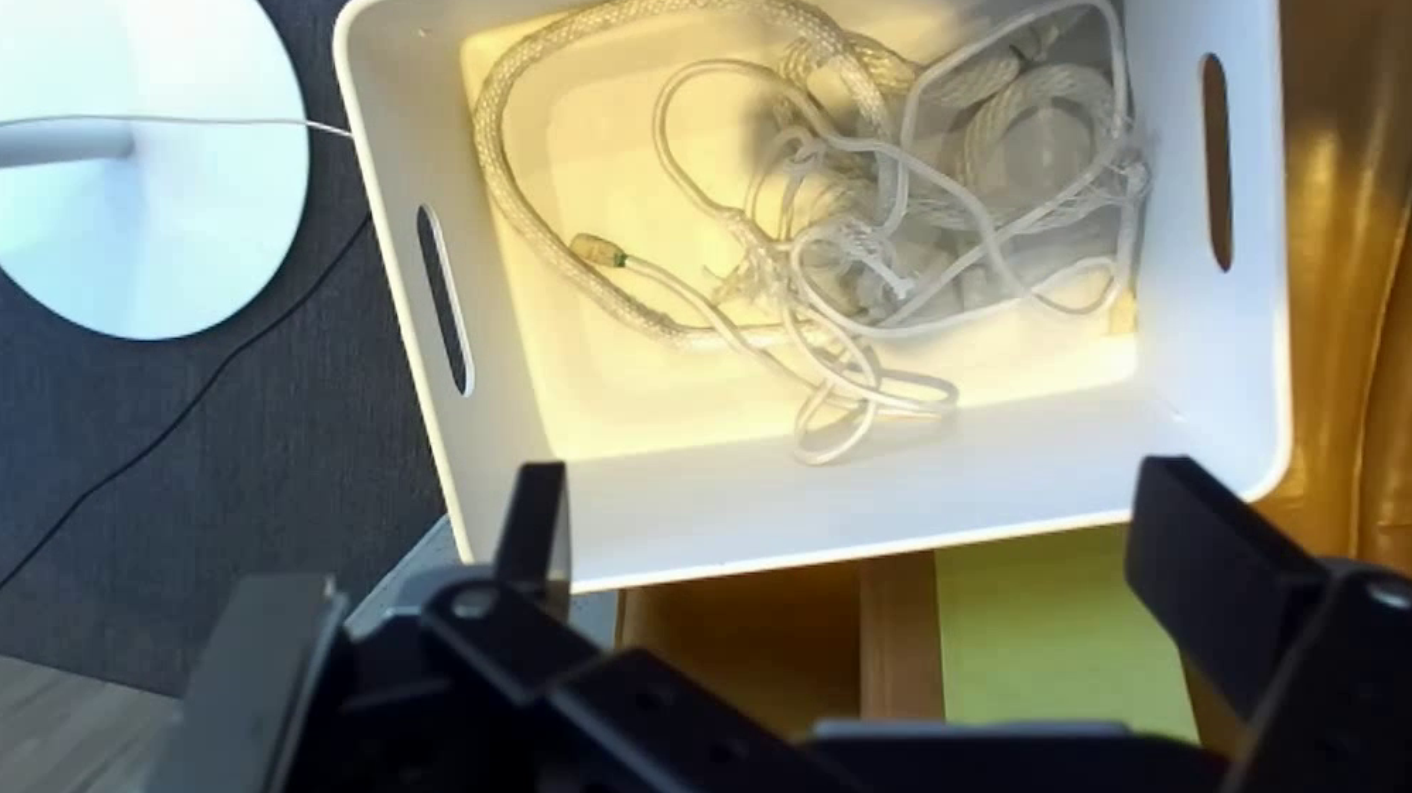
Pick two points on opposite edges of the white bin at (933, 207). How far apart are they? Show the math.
Actual size: about 39.3 cm
Endpoints: (389, 279), (1281, 162)
Size in the image = sqrt((1281 - 389)^2 + (279 - 162)^2) = 900 px
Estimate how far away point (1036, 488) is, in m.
0.501
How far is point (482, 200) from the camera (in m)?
0.611
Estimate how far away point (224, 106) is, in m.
1.370
